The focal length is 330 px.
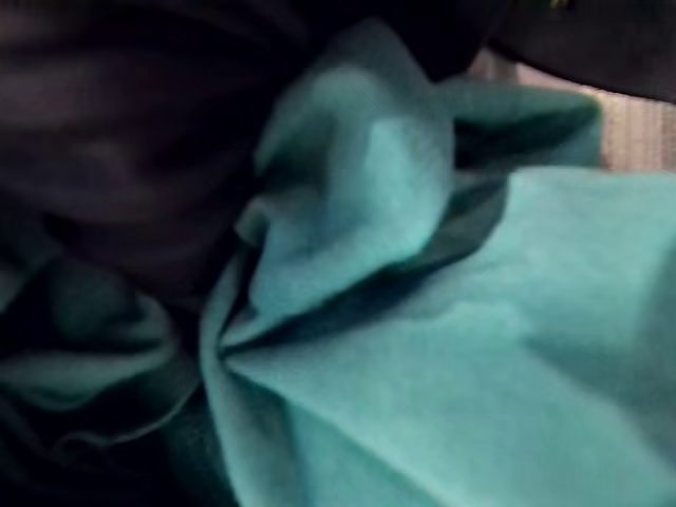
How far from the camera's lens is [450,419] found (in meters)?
0.066

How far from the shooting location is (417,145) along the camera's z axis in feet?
0.215

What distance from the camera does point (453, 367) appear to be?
6.9cm

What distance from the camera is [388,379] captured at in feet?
0.229

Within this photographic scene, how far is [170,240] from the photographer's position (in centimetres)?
7.2

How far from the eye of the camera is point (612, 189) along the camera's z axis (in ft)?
0.237

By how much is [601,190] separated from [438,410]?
0.196 feet

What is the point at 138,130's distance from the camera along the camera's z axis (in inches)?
2.40

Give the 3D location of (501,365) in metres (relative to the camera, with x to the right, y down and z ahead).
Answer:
(0.034, 0.019, 0.067)

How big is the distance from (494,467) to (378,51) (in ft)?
0.279

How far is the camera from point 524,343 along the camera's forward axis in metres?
0.067

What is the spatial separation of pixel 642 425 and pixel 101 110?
0.358ft

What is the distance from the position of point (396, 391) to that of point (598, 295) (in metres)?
0.045

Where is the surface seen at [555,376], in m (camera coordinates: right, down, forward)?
(0.043, 0.020, 0.064)

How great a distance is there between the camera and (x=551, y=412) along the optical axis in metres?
0.063

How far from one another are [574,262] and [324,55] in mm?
68

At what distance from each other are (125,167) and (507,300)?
0.080 m

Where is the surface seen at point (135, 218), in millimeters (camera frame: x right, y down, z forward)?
(-41, -11, 69)
